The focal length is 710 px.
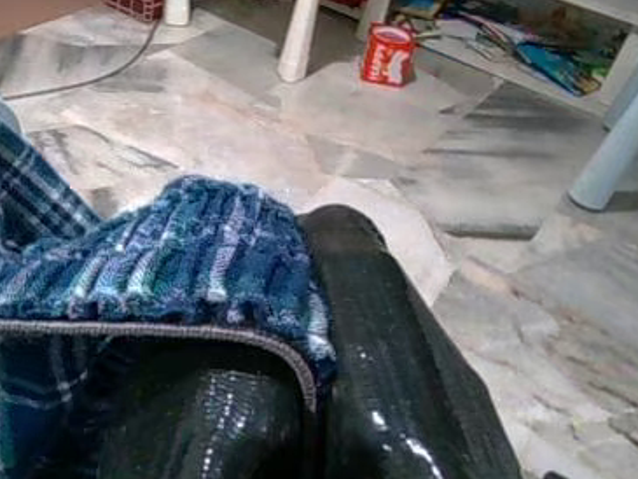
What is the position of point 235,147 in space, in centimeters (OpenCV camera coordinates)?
(-18.2, -19.8, 151.2)

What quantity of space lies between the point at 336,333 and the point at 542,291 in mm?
1366

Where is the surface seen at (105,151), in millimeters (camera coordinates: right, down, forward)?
(-437, -180, 1409)

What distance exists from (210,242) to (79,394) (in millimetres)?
30

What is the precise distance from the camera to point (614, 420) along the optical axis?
1.17 m

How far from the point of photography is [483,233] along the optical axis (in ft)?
4.81

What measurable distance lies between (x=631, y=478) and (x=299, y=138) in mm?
904

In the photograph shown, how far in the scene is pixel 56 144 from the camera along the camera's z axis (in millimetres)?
1389

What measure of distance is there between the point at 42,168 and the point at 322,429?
0.438ft

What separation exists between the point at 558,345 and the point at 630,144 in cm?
49.0

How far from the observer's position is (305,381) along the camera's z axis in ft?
0.20

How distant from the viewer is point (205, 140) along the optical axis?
1.51 metres

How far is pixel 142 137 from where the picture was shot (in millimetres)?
1473

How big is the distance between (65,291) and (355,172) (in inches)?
58.32

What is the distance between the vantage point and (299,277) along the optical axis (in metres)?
0.07

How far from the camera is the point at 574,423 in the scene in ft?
3.75

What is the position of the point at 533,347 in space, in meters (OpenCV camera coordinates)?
(0.358, 0.180, 1.251)

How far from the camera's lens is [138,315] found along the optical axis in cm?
6.3
